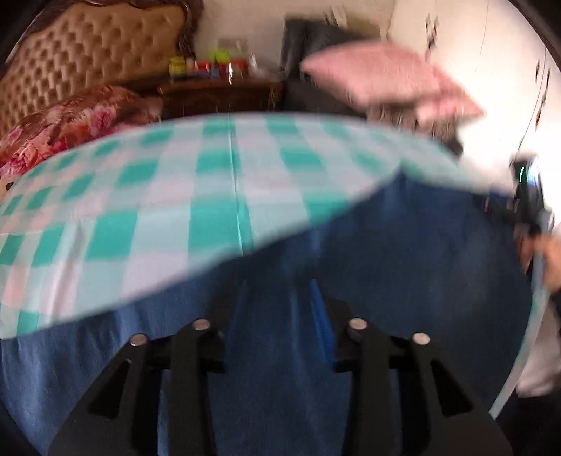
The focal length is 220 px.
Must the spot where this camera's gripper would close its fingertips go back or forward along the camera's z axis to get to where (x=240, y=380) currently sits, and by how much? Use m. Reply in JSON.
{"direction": "back", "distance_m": 0.033}

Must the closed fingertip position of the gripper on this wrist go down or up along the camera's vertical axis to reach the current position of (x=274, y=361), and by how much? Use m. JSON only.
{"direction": "down", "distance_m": 0.039}

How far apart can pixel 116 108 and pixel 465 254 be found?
1.104 meters

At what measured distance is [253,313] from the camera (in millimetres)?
126

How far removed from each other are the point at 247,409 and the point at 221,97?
101.0 centimetres

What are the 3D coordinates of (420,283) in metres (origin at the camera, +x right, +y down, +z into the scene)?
(0.118, 0.043, 0.151)

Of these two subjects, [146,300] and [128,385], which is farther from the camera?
[146,300]

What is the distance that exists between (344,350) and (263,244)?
0.109 metres

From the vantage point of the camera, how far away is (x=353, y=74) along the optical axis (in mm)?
580

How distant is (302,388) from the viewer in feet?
0.319

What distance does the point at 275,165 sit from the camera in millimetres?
243

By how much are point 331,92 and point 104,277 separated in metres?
0.867

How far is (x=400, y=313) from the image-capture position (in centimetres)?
13.2

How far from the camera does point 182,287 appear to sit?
0.434 ft

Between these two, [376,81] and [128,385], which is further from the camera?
[376,81]

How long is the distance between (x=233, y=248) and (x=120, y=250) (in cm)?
9.9

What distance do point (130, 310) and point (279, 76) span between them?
1.166 metres

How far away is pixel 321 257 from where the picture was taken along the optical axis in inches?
6.31

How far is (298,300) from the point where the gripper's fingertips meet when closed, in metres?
0.016

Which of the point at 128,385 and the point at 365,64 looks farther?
the point at 365,64

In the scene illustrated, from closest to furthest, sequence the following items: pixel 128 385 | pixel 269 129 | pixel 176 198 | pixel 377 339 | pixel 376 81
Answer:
pixel 128 385
pixel 377 339
pixel 176 198
pixel 269 129
pixel 376 81

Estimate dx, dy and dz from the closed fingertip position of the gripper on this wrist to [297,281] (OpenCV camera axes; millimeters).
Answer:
(12, -1, 14)

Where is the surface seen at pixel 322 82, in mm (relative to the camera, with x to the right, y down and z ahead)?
(180, -636, 758)

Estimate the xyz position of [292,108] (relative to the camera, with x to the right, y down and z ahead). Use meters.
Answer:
(0.052, -0.508, 0.798)

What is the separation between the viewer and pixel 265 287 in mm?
139

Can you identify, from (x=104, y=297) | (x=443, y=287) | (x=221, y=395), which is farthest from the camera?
(x=443, y=287)

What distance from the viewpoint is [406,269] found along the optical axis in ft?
0.521
